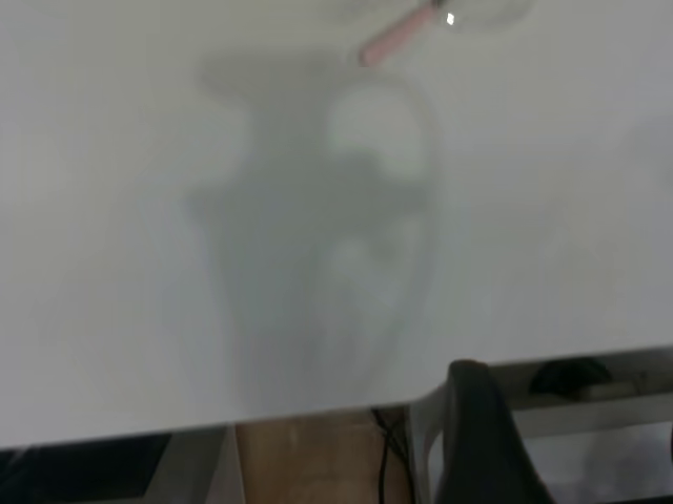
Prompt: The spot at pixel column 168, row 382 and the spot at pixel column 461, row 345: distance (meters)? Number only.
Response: 0.226

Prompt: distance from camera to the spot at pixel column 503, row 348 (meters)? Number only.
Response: 0.498

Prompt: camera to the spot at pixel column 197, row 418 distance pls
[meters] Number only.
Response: 0.505

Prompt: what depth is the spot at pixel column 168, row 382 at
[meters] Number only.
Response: 0.497

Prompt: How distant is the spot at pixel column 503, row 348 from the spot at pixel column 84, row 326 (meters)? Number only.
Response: 0.316

